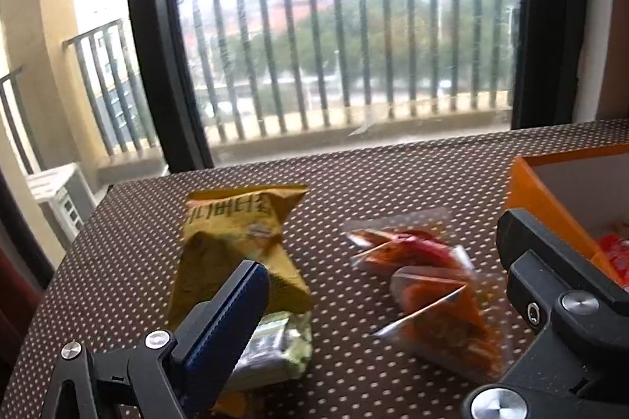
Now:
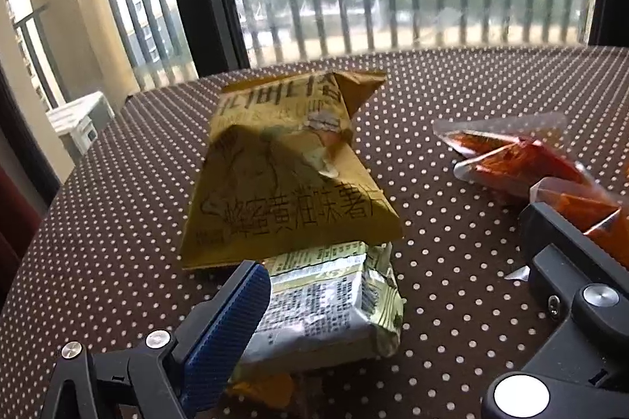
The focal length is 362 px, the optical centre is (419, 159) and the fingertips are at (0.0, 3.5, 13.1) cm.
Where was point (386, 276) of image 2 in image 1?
[302, 333]
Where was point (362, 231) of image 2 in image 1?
[288, 305]
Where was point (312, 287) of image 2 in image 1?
[253, 339]
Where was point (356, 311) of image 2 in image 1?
[276, 352]
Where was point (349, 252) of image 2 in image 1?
[277, 318]
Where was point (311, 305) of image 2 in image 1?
[252, 348]
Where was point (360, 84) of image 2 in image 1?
[287, 198]
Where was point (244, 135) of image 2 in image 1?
[206, 239]
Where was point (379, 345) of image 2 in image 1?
[290, 373]
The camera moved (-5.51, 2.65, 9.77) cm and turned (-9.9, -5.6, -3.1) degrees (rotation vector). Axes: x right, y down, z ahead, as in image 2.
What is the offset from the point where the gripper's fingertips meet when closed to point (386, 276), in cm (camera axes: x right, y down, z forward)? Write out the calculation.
In image 1: (302, 333)
Lens distortion: too large to triangulate
Depth ≈ 17.8 cm
Right of the camera ≈ -1.7 cm
Down from the camera ≈ 6.0 cm
Offset = (right, down, depth) − fingertips = (-1.7, 6.0, 17.8) − (0.0, 3.5, 13.1) = (-1.7, 2.5, 4.7) cm
Is that point where the fingertips would close? no
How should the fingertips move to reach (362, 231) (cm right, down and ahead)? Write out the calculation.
In image 1: (288, 305)
Lens distortion: too large to triangulate
Depth ≈ 20.1 cm
Right of the camera = (x − centre x) × depth ÷ focal length = (362 − 419) × 20.1 ÷ 362 = -3.2 cm
Down from the camera = (y − centre y) × depth ÷ focal length = (231 − 159) × 20.1 ÷ 362 = 4.0 cm
Offset = (right, down, depth) − fingertips = (-3.2, 4.0, 20.1) − (0.0, 3.5, 13.1) = (-3.2, 0.5, 7.0) cm
Is that point where the fingertips would close? no
